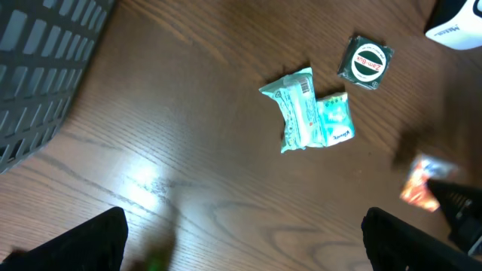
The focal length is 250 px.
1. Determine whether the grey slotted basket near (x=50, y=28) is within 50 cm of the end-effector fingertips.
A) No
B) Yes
B)
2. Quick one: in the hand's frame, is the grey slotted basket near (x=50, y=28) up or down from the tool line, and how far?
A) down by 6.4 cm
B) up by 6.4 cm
B)
